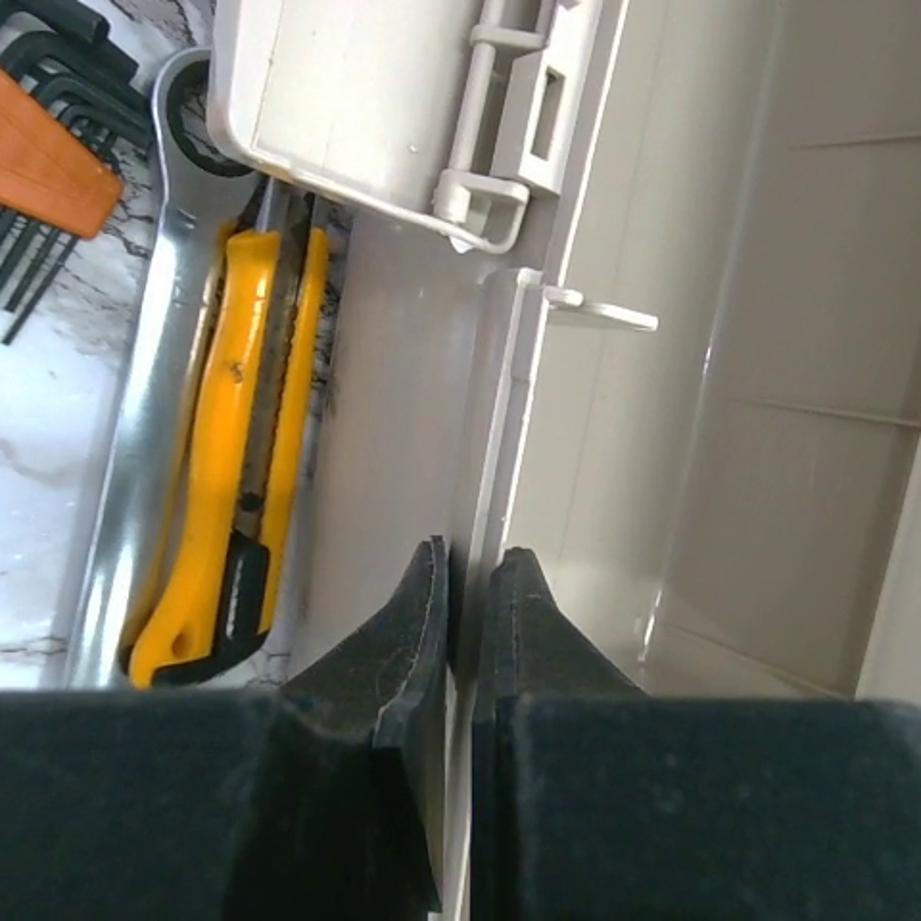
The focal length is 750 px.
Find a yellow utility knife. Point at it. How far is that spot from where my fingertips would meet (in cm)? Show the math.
Where the fingertips would meet: pixel (483, 564), depth ≈ 14.9 cm
Yellow utility knife: pixel (210, 622), depth ≈ 19.5 cm
Ahead = object depth - fingertip depth = 19.5 - 14.9 = 4.6 cm
Right of the fingertips ≈ -7.3 cm
Down from the fingertips ≈ 2.1 cm
Straight-line distance = √(ahead² + right² + down²) = √(4.6² + (-7.3)² + 2.1²) = 8.9 cm
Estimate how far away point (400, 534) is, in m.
0.174
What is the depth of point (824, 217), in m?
0.269
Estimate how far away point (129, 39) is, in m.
0.172
